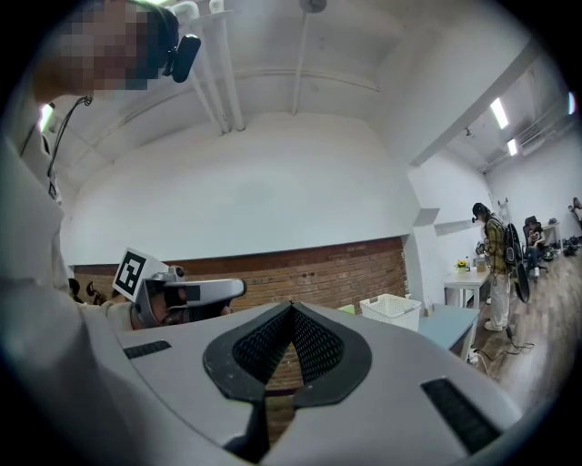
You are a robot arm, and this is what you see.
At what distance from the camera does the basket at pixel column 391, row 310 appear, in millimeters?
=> 813 millimeters
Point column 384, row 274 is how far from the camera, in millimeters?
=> 1201 millimeters
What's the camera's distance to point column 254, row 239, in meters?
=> 1.04 meters
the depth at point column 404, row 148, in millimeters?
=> 1104 millimeters
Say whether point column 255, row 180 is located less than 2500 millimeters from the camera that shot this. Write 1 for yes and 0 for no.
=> 1
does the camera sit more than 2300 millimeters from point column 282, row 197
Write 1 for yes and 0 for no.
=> 0
